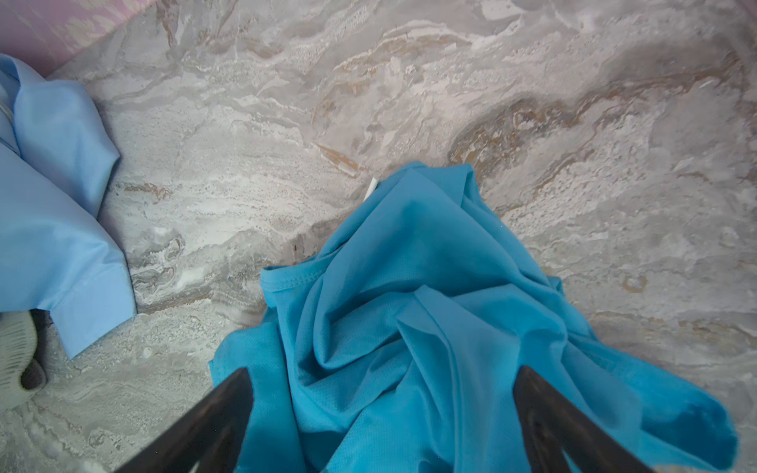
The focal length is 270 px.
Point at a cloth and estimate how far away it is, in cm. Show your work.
Position in the image: (64, 273)
Edge pixels: (67, 81), (67, 354)
Apparent span = 354 - 81 = 273 px
True span: about 28.8 cm
Distance = focal length * true span / apparent span = 270 * 28.8 / 273 = 28.5 cm
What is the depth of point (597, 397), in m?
0.127
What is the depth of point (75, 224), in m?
0.269
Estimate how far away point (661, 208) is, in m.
0.185
